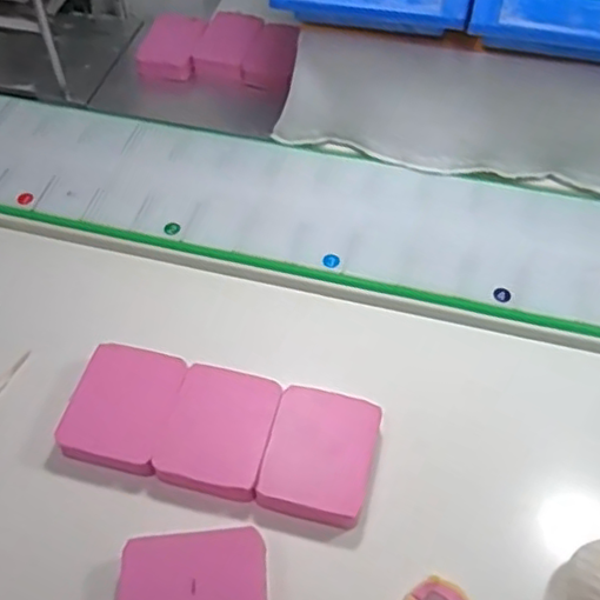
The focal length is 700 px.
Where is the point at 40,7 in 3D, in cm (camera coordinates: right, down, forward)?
(-19.8, -22.2, 53.3)

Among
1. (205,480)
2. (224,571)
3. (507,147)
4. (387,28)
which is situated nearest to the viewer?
(224,571)

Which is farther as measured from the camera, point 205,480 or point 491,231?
point 491,231

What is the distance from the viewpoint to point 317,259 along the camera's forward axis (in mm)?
479

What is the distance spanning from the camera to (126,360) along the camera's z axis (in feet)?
1.362

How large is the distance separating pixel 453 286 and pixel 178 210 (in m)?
0.201

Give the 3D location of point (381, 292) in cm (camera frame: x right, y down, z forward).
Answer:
(5.4, -0.5, 46.6)

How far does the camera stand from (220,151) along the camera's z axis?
54.5cm

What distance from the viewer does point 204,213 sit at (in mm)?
502

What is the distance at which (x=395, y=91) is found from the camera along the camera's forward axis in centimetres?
51.2

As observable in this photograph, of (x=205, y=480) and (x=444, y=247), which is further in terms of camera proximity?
(x=444, y=247)

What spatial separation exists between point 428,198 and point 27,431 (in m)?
0.313

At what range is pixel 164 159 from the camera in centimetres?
53.7

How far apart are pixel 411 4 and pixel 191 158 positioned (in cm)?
19.7

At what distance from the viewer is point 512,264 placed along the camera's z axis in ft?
1.548

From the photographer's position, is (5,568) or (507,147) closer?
(5,568)

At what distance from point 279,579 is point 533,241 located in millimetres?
279

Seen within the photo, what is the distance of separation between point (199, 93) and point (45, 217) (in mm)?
200

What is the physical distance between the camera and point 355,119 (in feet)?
1.759

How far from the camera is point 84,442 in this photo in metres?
0.387

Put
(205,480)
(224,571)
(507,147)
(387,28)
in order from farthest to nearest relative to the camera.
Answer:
(507,147) → (387,28) → (205,480) → (224,571)

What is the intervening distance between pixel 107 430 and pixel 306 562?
132 millimetres

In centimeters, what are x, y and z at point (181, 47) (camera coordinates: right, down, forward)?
(-10.4, -22.1, 61.9)
